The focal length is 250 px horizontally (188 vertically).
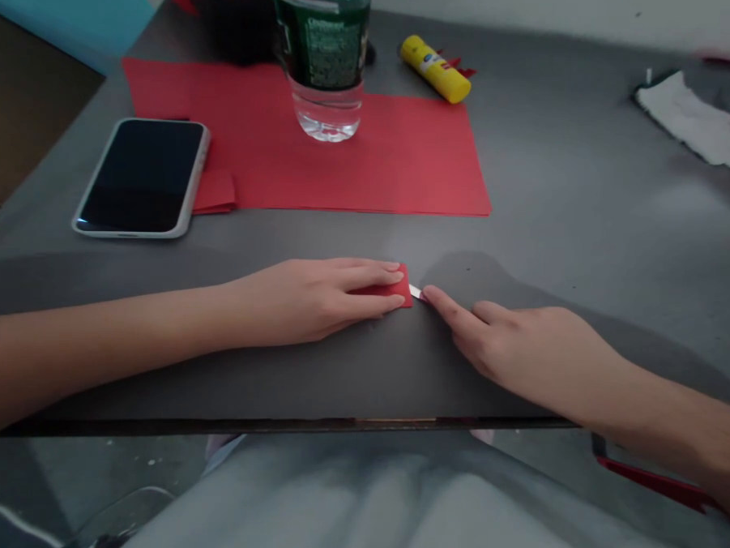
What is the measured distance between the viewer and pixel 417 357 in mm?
191

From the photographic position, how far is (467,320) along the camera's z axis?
170 millimetres

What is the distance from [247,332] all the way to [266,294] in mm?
30

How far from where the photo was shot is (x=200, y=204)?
222 mm

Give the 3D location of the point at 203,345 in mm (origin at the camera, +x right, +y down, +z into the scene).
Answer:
(-91, 54, 150)

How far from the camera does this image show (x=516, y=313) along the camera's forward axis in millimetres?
154

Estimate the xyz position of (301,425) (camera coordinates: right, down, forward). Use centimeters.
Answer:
(-4.4, 14.0, 18.4)

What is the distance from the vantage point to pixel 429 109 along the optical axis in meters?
0.298

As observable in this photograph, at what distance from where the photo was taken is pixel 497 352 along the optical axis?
0.144 m

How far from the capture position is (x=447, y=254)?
9.04 inches

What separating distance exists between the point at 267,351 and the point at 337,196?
0.597ft

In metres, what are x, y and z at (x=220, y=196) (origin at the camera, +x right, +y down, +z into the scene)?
(-0.124, -0.089, 0.225)

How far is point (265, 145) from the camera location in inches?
9.88

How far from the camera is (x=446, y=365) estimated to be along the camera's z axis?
19.1cm

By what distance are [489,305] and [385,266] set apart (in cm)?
8.7

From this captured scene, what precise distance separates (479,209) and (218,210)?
24.3 cm
